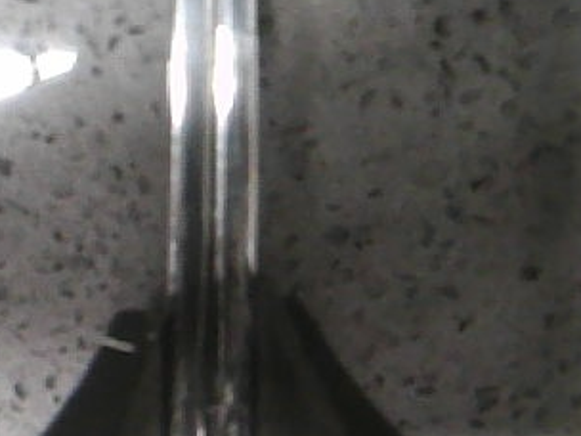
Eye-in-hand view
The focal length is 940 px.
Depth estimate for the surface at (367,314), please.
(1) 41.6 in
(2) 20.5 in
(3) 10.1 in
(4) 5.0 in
(4)
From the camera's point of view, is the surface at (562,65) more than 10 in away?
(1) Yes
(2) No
(2)
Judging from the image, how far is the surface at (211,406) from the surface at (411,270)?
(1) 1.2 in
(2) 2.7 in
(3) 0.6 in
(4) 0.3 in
(1)
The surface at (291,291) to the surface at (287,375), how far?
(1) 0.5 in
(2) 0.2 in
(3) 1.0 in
(3)
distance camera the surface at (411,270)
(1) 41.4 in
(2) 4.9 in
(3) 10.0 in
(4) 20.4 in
(2)
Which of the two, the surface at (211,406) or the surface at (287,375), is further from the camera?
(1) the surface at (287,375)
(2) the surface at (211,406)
(2)
